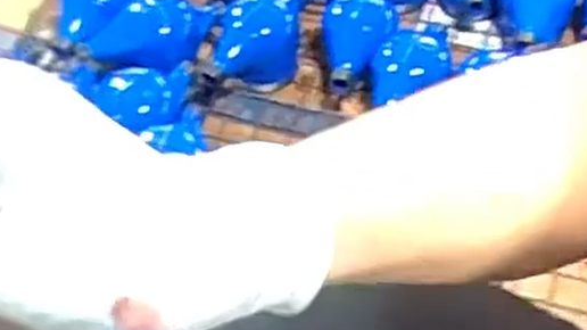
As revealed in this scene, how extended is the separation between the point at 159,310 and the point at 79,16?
808 mm

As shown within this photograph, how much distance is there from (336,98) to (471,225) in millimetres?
644

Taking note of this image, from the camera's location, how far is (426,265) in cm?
31.7

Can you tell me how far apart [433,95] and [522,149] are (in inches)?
1.62

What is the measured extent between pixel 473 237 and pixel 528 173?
3.1cm

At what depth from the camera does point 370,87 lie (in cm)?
95.2

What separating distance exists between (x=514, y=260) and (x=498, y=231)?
0.026 meters

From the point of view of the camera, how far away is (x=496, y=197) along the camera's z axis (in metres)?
0.310

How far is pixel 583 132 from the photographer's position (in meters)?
0.332

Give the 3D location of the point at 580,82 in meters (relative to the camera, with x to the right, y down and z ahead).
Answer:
(0.114, -0.032, 0.351)

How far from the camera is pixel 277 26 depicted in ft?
3.080

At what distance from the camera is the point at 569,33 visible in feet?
3.136

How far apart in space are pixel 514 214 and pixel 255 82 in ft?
2.121

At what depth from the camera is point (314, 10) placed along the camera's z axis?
1.033 meters

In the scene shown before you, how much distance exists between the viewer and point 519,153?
326 millimetres

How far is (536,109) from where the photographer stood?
0.342m

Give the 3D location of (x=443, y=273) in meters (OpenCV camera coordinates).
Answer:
(0.056, 0.040, 0.327)

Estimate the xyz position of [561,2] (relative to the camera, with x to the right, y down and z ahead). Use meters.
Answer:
(0.286, -0.172, 0.956)
